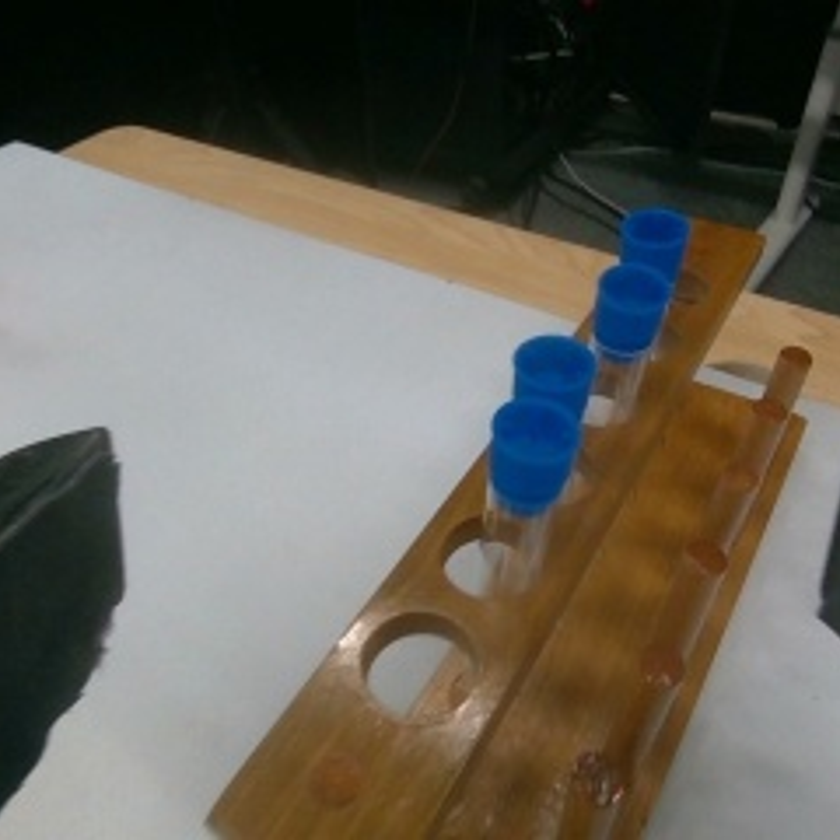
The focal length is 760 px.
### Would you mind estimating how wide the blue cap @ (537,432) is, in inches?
0.6 in

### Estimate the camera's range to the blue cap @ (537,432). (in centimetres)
14.4 cm

